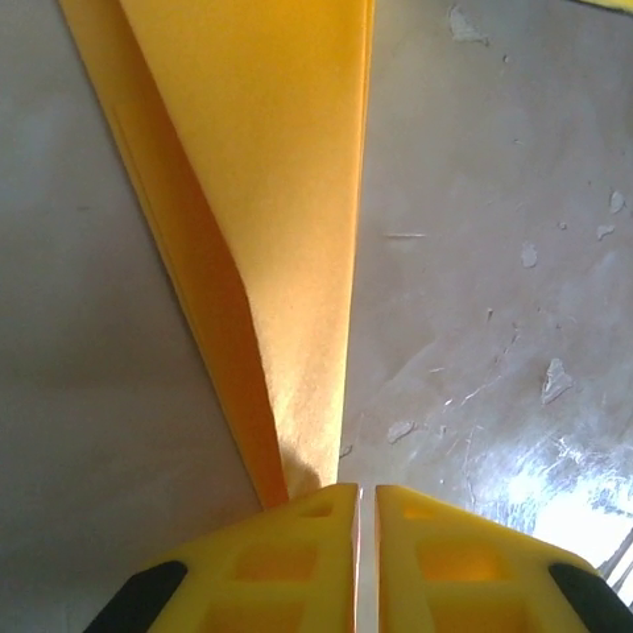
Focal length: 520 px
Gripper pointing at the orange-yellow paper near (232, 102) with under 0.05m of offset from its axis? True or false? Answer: false
